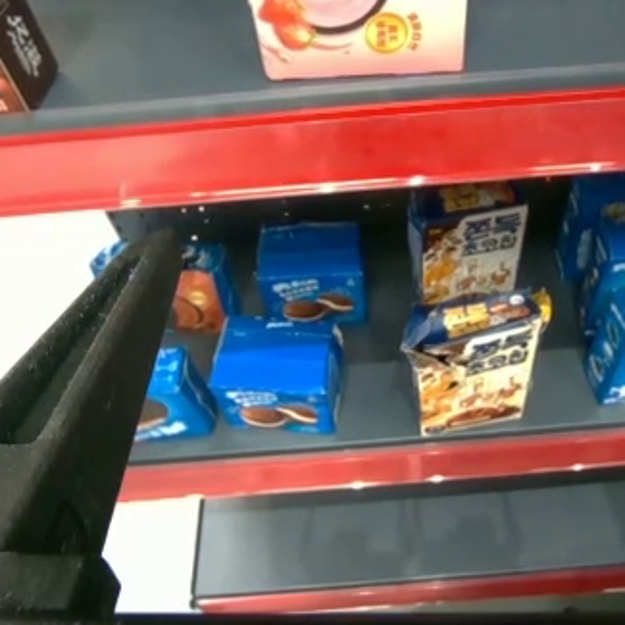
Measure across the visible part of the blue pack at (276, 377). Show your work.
Actual size ~ 10.3 cm
Edge pixels: (272, 427), (281, 322)
Apparent size = sqrt((281 - 272)**2 + (427 - 322)**2) = 105 px
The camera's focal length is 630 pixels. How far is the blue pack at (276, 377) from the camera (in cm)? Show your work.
Distance from the camera = focal length * actual size / apparent size = 630 * 10.3 / 105 = 61.8 cm
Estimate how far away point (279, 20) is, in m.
0.272
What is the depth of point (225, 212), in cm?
71.1
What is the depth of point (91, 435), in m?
0.087
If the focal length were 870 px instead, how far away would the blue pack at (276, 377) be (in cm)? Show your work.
Distance from the camera = focal length * actual size / apparent size = 870 * 10.3 / 105 = 85.3 cm
